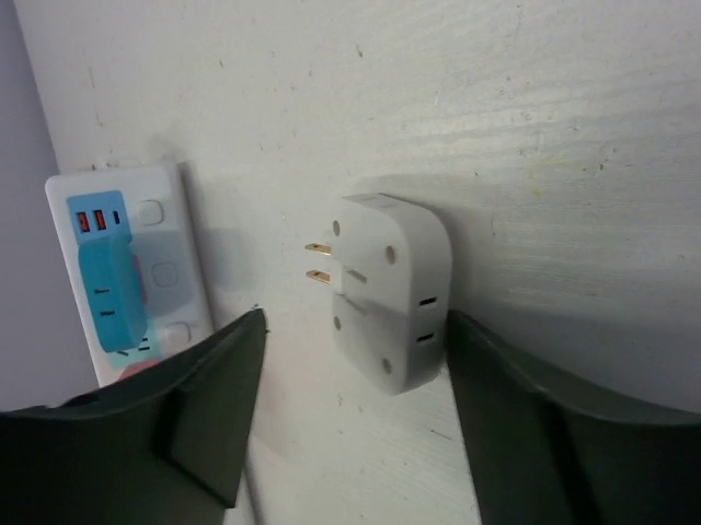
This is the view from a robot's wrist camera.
A box must be placed so both the blue plug and the white adapter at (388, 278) are to its left in the image. Which one should it sit just beside, the white adapter or the blue plug? the white adapter
If this photo were rotated a quarter turn counterclockwise, would the blue plug end up above or below the white adapter? below
To make 'the white adapter is ___ the camera than the blue plug' false, which would you put in the blank, closer to or farther from? farther from
